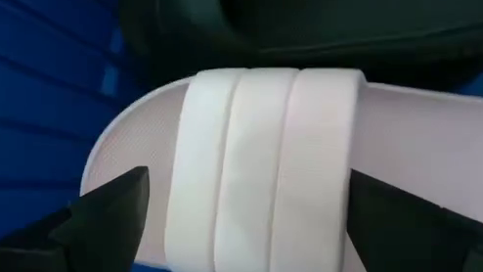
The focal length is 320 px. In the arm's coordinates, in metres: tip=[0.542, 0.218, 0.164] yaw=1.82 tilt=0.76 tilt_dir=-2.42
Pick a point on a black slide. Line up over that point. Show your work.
Black slide: pixel (402, 13)
Going straight down, the gripper lands at: (244, 180)
Offset right in the picture ≈ 0.061 m
Offset up in the picture ≈ 0.064 m
Picture right, in the arm's axes = (cos(yaw), sin(yaw)) = (cos(1.82), sin(1.82)) = (-0.247, 0.969)
Picture up, in the arm's axes = (-sin(yaw), cos(yaw)) = (-0.969, -0.247)
Move = offset right × picture right + offset up × picture up = 0.061 × (-0.247, 0.969) + 0.064 × (-0.969, -0.247) = (-0.077, 0.043) m
New position = tip + move = (0.542, 0.218) + (-0.077, 0.043) = (0.465, 0.261) m
Distance to move = √((-0.077)² + 0.043²) = 0.088 m
Lined up to begin with (within 0.02 m)? 0.088 ≥ 0.02, so no
